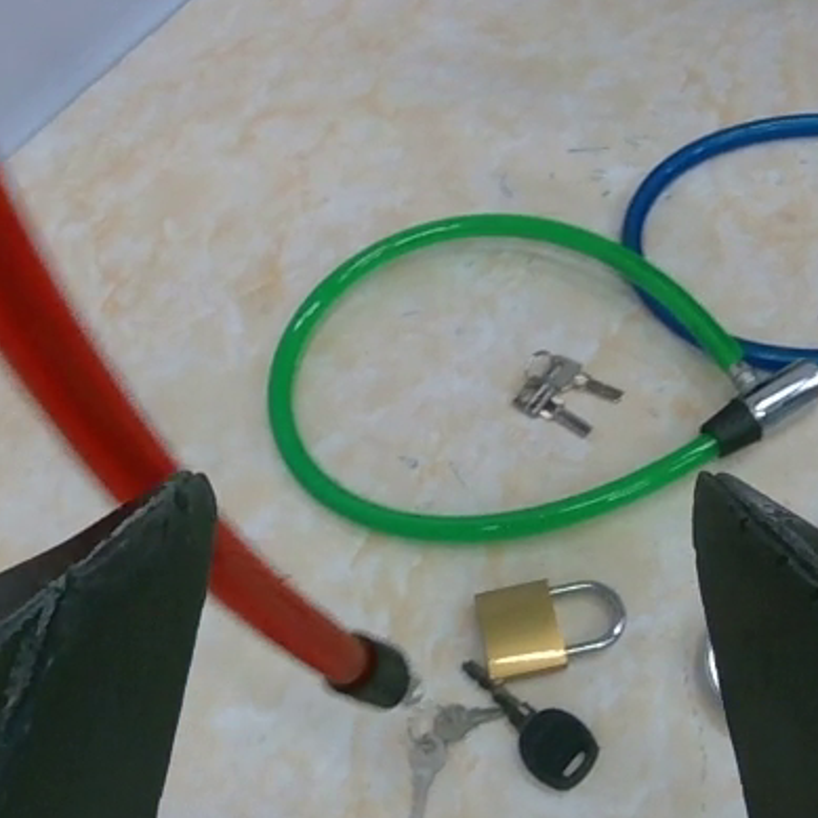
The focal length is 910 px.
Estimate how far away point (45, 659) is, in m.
0.087
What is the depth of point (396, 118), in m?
0.584
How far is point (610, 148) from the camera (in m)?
0.535
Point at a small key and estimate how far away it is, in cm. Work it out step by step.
Position in the image: (558, 747)
Edge pixels: (468, 660), (586, 777)
Span in the image = sqrt((586 - 468)^2 + (777 - 660)^2) = 166 px
Real span: about 6.3 cm
Depth = focal length * real span / span in the image = 910 * 6.3 / 166 = 34.5 cm
